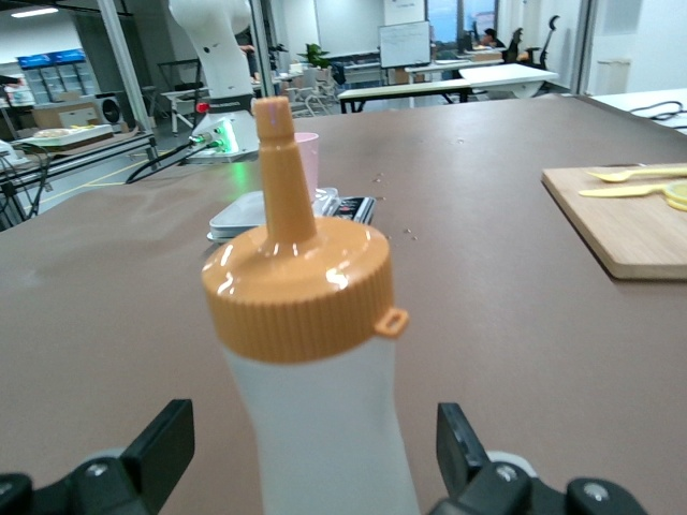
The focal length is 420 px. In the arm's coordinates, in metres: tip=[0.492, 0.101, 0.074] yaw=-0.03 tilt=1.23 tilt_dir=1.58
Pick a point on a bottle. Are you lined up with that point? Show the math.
Bottle: at (311, 365)
Spot straight below the gripper: below the picture
Offset right in the picture: about 0.010 m
Offset up in the picture: about -0.046 m (as if seen from straight overhead; perspective puts the point's pixel above the landing spot)
Picture right, in the arm's axes = (cos(yaw), sin(yaw)) = (cos(-0.03), sin(-0.03)) = (1.000, -0.030)
Picture up, in the arm's axes = (-sin(yaw), cos(yaw)) = (0.030, 1.000)
Move = offset right * picture right + offset up * picture up = 0.010 * (1.000, -0.030) + (-0.046) * (0.030, 1.000) = (0.009, -0.046) m
Target = tip + move = (0.492, 0.101) + (0.009, -0.046) = (0.501, 0.055) m
Length of the move = sqrt(0.009^2 + (-0.046)^2) = 0.047 m
Lined up (within 0.02 m)? 0.047 >= 0.02, so no
